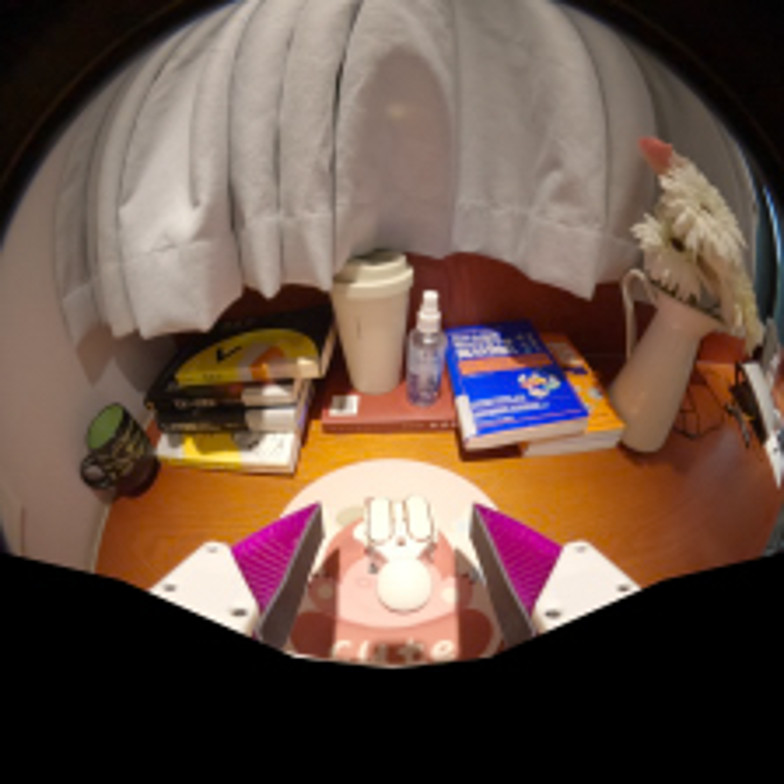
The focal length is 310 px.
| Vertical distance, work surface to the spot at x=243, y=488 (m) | 0.00 |
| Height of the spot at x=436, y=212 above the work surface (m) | 0.24 |
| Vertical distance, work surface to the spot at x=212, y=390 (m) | 0.08 |
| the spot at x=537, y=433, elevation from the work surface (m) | 0.05 |
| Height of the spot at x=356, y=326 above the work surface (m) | 0.13 |
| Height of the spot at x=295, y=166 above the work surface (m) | 0.29 |
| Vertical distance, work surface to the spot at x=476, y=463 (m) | 0.00 |
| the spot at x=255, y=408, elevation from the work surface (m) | 0.06 |
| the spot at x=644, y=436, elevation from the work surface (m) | 0.03 |
